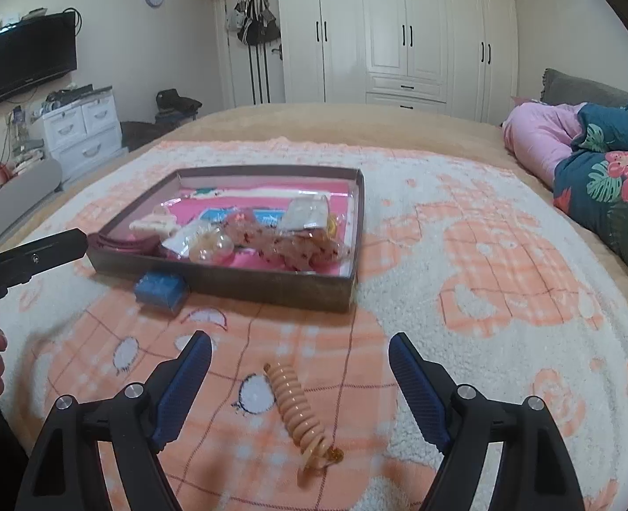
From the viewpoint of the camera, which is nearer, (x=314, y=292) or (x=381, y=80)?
(x=314, y=292)

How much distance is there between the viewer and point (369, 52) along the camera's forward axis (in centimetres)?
194.5

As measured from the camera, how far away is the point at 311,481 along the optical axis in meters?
0.104

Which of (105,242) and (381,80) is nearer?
(105,242)

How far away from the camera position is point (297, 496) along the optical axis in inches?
3.82

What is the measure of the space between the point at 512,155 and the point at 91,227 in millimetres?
1191

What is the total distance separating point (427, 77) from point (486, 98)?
0.635 m

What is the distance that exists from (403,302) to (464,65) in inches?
108.50

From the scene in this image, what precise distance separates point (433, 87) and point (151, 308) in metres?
2.737

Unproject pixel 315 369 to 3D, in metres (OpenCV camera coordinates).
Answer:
(0.001, 0.074, 0.166)

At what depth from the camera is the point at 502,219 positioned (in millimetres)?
323

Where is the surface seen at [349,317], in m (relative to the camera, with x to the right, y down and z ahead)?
(0.027, 0.047, 0.204)

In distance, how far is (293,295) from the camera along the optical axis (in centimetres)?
20.5

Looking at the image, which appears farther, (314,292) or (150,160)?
(150,160)

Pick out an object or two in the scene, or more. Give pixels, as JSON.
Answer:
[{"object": "peach spiral hair tie", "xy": [298, 411]}]

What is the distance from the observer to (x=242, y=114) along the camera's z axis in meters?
1.179

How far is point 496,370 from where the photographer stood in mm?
148

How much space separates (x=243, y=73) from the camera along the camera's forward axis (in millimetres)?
2671
